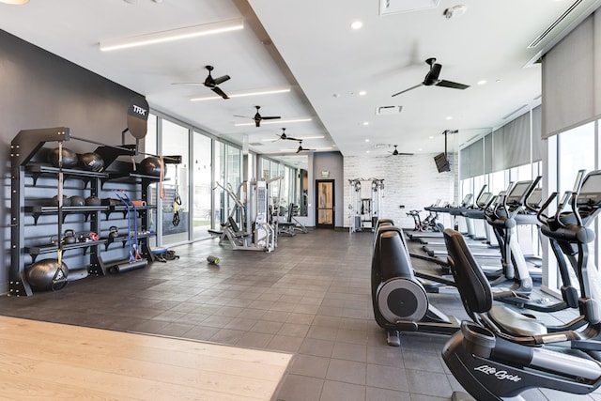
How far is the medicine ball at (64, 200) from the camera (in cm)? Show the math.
Opposite edges: (52, 200), (70, 200)
Actual span ≈ 28.4 cm
Span in the image = 70 − 52 = 18 px
Focal length ≈ 300 px
Distance = focal length × actual span / span in the image = 300 × 28.4 / 18 = 473.3 cm
